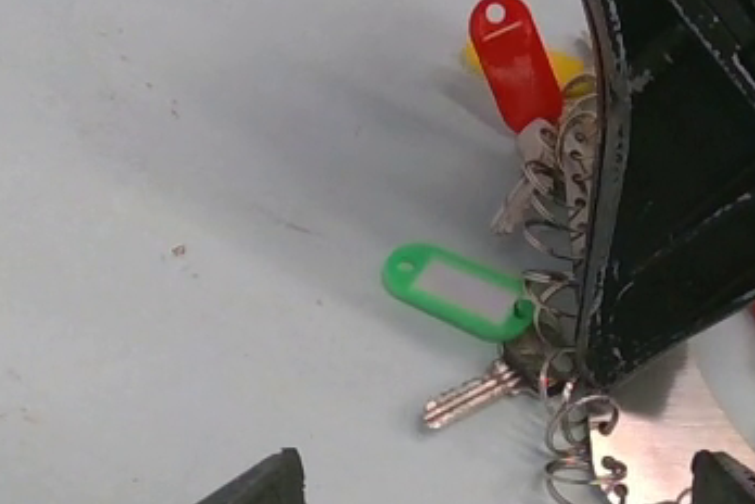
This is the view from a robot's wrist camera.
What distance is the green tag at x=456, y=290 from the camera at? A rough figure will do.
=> 26 centimeters
